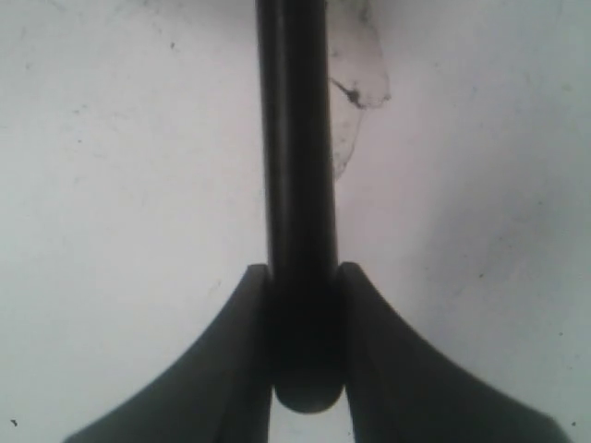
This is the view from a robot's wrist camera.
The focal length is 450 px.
Operator: Which has the lower depth value, point (496,200) or the knife located at (295,138)?
Robot: the knife located at (295,138)
Operator: Which has the lower depth value, point (486,378) or point (316,180)?
Robot: point (316,180)
Operator: Which has the lower depth value, point (379,296) or point (503,211)?
Robot: point (379,296)
Operator: Depth of point (571,101) from the viewer? [inches]
Robot: about 4.5 inches
